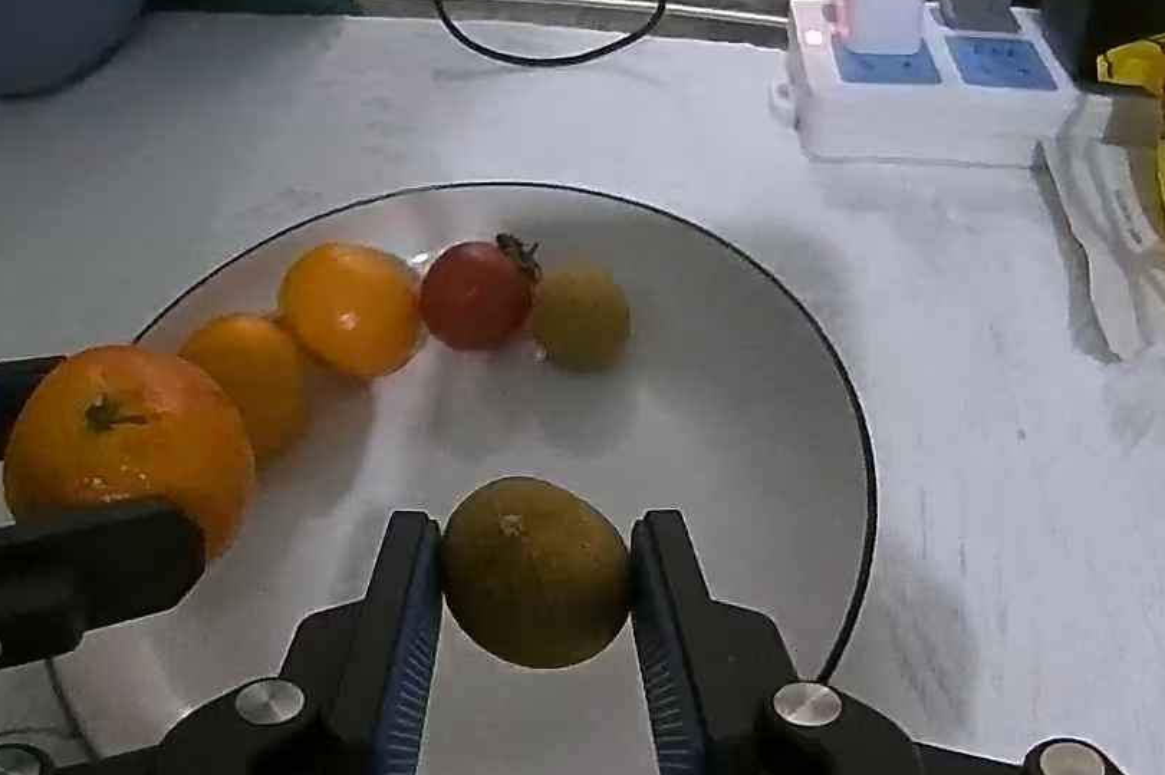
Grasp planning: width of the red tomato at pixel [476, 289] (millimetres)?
27 millimetres
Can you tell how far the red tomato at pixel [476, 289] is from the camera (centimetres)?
21.0 centimetres.
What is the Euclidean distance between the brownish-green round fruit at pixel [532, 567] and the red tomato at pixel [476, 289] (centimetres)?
Best guess: 10.8 centimetres.
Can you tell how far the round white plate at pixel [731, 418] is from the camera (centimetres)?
19.2 centimetres, roughly.
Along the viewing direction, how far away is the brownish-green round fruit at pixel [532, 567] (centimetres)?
Somewhere near 11.0 centimetres.
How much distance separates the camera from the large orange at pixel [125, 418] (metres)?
Somewhere near 0.127 metres.
